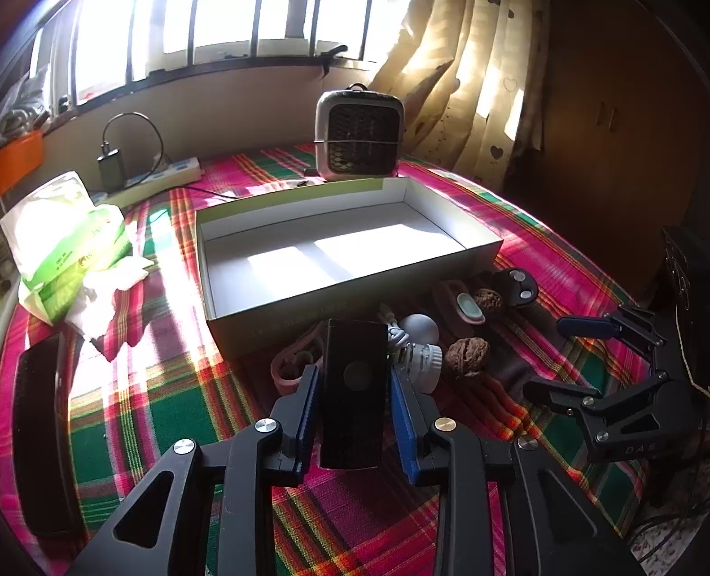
Along the camera's viewing axis, the spot at pixel (189, 419) is 11.7 centimeters out.
The spot at pixel (189, 324) has a depth from the camera of 16.3 centimeters.
From the viewpoint of this photo, the spot at pixel (480, 101) is 62.4 centimeters away.
Depth-wise, of the spot at pixel (420, 310) and the spot at pixel (580, 218), the nearer is the spot at pixel (420, 310).
